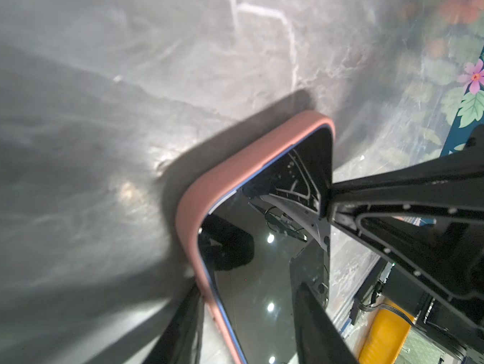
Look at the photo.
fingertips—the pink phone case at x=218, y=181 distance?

approximately 5 centimetres

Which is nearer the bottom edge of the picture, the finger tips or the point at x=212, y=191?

the finger tips

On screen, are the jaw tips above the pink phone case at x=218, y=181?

no

